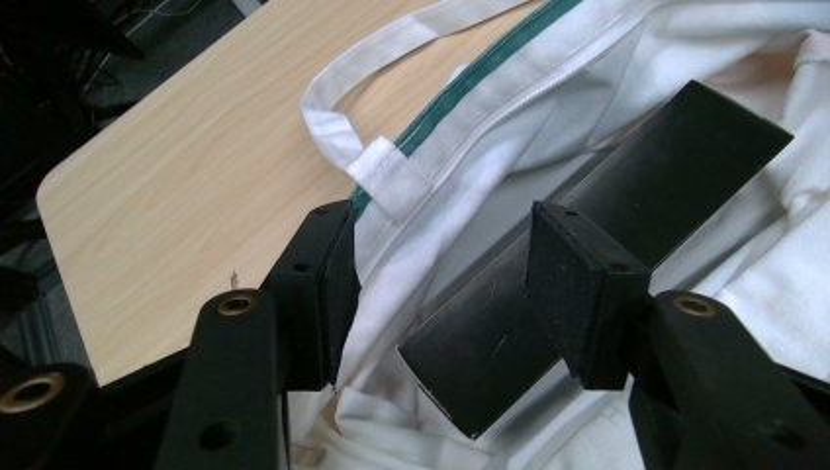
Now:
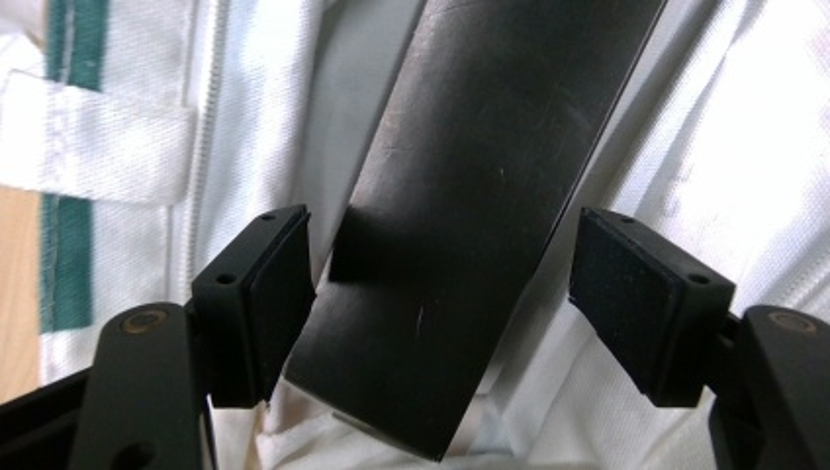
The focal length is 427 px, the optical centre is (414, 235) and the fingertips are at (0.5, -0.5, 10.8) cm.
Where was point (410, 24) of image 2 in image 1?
[551, 193]
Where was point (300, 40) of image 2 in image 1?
[492, 181]
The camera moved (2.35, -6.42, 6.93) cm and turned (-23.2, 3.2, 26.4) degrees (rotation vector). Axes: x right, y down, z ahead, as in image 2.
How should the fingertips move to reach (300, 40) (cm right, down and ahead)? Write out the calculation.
Same point in image 1: (492, 181)
Lens distortion: small
Without the rotation = (492, 181) rotated by (23.2, -3.2, -26.4) degrees = (398, -38)
Parallax in x = 398 - 300 = 98 px
Pixels from centre = 398 - 414 = -16 px
Depth = (focal length * move right - pixels from centre * move ahead) / parallax = (427 * 2.35 - (-16) * 6.93) / 98 = (1003.45 - (-110.88)) / 98 = 1114.33 / 98 = 11.4 cm
Right of the camera = (x - centre x) * depth / focal length = (300 - 414) * 11.4 / 427 = -3.0 cm
Down from the camera = (y - centre y) * depth / focal length = (40 - 235) * 11.4 / 427 = -5.2 cm
Offset = (right, down, depth) - fingertips = (-3.0, -5.2, 11.4) - (0.5, -0.5, 10.8) = (-3.5, -4.7, 0.6) cm
If I closed now, would that point be between the fingertips? no
